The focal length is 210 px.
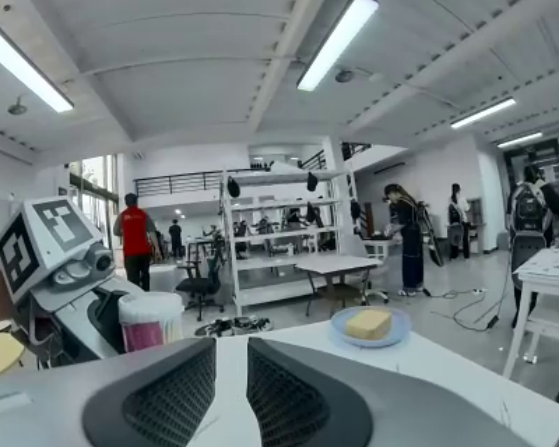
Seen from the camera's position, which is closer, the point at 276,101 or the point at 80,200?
the point at 276,101

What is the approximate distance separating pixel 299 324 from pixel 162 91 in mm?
3206

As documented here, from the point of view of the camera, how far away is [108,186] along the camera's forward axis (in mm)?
4105

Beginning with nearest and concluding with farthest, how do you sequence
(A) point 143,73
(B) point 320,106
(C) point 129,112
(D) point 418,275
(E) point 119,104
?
1. (A) point 143,73
2. (E) point 119,104
3. (C) point 129,112
4. (D) point 418,275
5. (B) point 320,106

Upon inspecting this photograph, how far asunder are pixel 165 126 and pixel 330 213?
3544mm

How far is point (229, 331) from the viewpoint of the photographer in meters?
1.908

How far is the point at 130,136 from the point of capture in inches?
99.33

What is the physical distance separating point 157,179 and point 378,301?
4793 millimetres

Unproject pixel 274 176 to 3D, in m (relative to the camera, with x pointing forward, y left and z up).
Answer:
(3.016, 0.060, 0.670)

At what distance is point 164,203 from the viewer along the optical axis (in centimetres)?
424.9

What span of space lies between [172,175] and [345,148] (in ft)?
14.273

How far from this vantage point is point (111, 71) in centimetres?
147.0

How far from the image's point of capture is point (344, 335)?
57.9cm

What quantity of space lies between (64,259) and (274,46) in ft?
8.322

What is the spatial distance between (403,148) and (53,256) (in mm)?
5991

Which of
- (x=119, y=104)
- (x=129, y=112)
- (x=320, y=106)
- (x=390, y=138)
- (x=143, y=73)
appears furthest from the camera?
(x=390, y=138)

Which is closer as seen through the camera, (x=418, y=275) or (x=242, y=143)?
(x=418, y=275)

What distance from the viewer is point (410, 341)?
0.538m

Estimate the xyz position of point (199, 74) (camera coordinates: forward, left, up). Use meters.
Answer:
(2.021, 0.830, 1.723)

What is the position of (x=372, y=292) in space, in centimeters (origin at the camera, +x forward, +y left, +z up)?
(281.4, -130.5, -92.5)

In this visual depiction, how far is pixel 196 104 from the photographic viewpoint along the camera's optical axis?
2544mm

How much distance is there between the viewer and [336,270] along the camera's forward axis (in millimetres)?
1968
